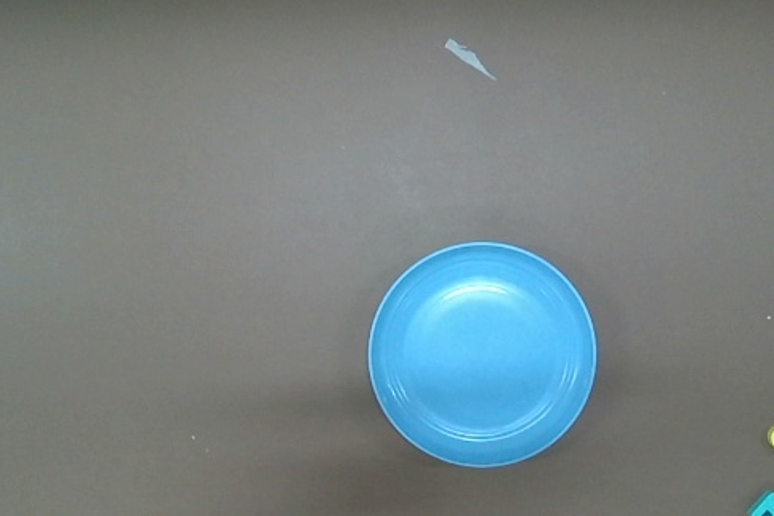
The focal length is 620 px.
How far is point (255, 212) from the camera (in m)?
0.57
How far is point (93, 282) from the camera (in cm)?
58.0
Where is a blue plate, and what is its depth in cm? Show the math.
Location: (483, 335)
Endpoints: (369, 354), (595, 354)
Span in pixels = 595 - 369 = 226 px
Physical span ≈ 19.7 cm
Depth = focal length · physical span / span in pixels = 620 · 19.7 / 226 = 54.0 cm
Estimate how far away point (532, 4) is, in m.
0.55
